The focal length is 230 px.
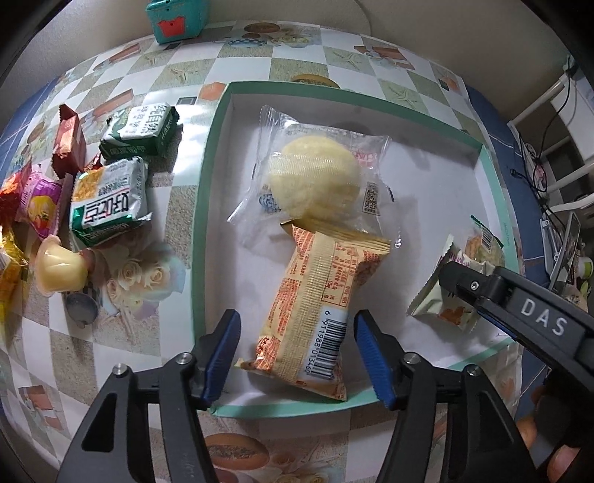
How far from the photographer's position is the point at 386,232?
0.13 metres

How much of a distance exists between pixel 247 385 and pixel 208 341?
64 millimetres

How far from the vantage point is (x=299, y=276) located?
107 mm

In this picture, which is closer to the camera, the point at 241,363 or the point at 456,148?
the point at 241,363

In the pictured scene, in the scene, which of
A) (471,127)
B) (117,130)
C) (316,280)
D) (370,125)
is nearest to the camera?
(316,280)

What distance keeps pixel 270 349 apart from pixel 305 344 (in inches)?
0.72

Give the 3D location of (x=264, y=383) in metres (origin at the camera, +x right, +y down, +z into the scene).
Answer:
(-0.020, 0.088, 0.122)

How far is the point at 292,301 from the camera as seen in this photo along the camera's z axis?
0.341ft

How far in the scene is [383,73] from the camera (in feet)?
0.74

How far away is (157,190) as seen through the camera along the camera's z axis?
143mm

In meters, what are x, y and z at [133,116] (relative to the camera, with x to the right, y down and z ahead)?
(-0.132, -0.105, 0.130)

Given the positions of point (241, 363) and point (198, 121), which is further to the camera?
point (198, 121)

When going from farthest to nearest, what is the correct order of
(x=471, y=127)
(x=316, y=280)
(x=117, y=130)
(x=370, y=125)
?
(x=471, y=127) → (x=370, y=125) → (x=117, y=130) → (x=316, y=280)

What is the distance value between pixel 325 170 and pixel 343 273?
0.06m

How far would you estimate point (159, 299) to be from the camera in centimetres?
12.6

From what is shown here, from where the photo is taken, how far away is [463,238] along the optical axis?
17.6 cm

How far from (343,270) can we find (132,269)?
13.7cm

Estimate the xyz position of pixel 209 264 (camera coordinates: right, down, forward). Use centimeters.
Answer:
(-5.0, 1.3, 12.4)

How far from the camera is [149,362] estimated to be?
0.370 ft

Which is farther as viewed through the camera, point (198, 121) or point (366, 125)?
point (366, 125)

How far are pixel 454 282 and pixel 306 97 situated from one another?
175mm

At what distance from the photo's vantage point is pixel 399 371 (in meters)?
0.06
